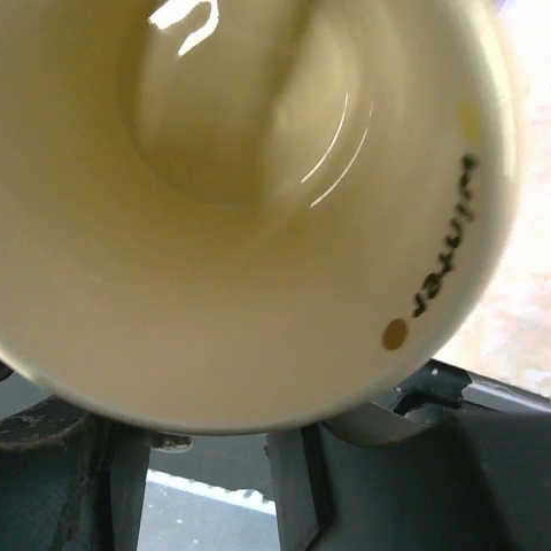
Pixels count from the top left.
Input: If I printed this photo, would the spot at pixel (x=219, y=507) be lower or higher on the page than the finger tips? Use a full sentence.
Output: The spot at pixel (x=219, y=507) is lower in the photo.
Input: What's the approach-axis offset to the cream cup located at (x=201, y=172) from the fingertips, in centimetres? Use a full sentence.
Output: Along the tool axis, the cream cup located at (x=201, y=172) sits beyond the tool tip by 3.0cm.
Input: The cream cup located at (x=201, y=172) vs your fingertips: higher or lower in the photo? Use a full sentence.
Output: The cream cup located at (x=201, y=172) is higher in the photo.
